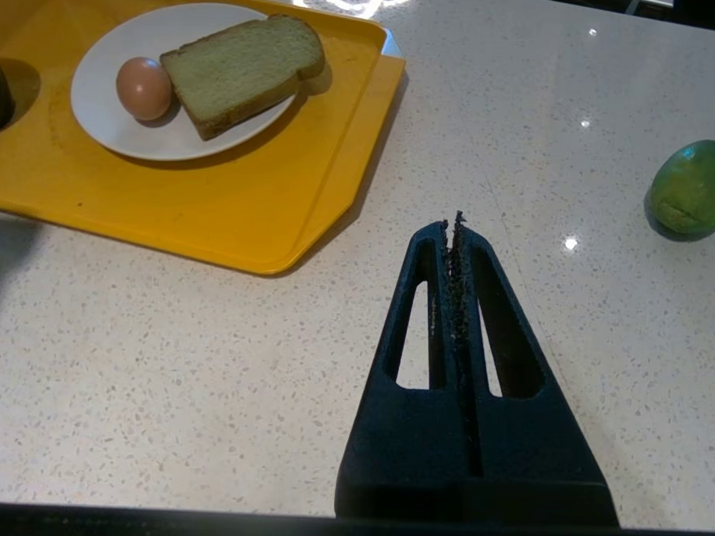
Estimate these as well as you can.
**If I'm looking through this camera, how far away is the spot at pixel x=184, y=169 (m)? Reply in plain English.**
From the look of it, the spot at pixel x=184, y=169 is 0.443 meters from the camera.

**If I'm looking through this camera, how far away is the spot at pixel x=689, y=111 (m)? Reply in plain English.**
From the look of it, the spot at pixel x=689, y=111 is 0.457 meters from the camera.

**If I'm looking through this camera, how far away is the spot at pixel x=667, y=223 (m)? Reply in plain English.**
From the look of it, the spot at pixel x=667, y=223 is 0.373 meters from the camera.

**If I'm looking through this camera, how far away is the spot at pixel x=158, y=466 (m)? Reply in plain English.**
From the look of it, the spot at pixel x=158, y=466 is 0.330 meters from the camera.

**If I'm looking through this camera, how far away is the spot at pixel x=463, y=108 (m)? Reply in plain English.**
From the look of it, the spot at pixel x=463, y=108 is 0.467 meters from the camera.

